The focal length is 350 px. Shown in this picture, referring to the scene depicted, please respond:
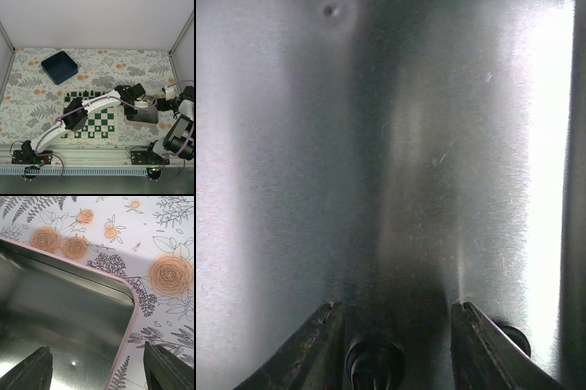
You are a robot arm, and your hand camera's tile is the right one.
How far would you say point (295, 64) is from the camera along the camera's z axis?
105mm

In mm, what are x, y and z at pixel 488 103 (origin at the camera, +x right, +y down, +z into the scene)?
(29, -27, 103)

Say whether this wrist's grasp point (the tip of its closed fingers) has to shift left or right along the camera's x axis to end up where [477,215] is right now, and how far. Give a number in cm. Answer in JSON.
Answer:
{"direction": "right", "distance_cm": 2.4}

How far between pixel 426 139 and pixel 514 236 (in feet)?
0.126

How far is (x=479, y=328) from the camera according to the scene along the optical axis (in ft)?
0.240

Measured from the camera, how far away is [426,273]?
0.104 meters

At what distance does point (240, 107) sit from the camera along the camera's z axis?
0.105 m

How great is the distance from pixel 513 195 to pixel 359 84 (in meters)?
0.056

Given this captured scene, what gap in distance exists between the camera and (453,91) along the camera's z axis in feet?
0.339

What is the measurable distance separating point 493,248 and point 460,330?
0.030m

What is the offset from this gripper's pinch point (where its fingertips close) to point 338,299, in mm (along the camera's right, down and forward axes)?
(-17, -3, 10)

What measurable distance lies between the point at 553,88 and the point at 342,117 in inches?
2.46

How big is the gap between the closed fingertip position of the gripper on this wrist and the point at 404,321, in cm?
1.0

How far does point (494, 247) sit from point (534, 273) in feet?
0.046

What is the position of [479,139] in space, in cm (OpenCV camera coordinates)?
(2.6, -1.6, 10.3)

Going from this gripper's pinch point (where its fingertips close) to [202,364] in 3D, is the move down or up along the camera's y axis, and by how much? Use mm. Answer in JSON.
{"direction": "down", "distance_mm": 18}

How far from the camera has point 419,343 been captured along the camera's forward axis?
0.105 m

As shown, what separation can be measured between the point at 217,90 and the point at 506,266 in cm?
10.1

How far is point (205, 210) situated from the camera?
0.106 m

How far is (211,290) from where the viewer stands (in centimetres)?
10.6

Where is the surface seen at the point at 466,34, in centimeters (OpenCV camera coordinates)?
(2.2, -4.7, 10.3)

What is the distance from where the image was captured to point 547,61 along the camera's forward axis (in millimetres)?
102
